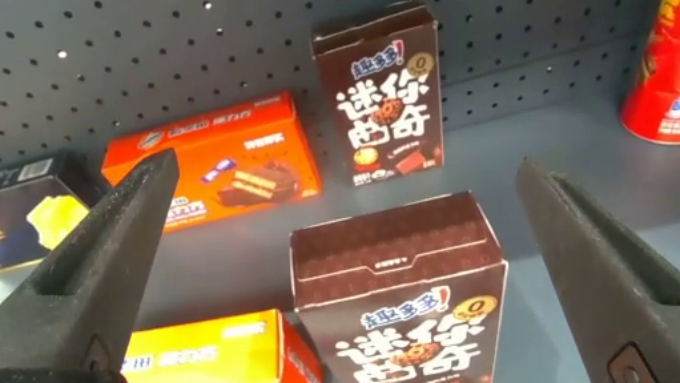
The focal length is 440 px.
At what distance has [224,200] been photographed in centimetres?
42.0

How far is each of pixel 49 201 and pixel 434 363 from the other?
14.18 inches

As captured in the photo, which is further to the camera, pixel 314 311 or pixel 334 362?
pixel 334 362

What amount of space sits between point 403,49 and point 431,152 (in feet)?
0.37

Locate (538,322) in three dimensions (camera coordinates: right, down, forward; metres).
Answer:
(0.138, 0.091, 0.313)

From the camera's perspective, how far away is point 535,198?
4.58 inches

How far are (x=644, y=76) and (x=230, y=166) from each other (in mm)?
347

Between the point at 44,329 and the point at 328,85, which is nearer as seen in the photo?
the point at 44,329

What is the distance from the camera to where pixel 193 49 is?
354mm

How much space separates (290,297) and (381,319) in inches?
6.97

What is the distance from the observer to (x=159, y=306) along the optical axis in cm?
38.1

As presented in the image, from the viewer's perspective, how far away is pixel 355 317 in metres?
0.19

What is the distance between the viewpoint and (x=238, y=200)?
0.42m

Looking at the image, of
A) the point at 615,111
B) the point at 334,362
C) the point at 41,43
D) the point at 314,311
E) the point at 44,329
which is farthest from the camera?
the point at 615,111

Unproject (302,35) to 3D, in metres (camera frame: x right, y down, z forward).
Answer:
(-0.030, -0.128, 0.360)

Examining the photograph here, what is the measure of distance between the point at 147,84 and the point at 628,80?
1.475 ft

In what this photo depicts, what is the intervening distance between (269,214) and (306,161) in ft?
0.23

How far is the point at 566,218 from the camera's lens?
101 mm

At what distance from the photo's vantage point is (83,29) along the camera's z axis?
32.5cm

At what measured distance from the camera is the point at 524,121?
0.44 meters

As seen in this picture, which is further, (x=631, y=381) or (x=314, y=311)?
(x=314, y=311)

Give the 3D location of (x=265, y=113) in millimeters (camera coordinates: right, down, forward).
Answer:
(-63, -66, 371)

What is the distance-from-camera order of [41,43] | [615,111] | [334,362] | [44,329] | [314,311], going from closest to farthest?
1. [44,329]
2. [314,311]
3. [334,362]
4. [41,43]
5. [615,111]
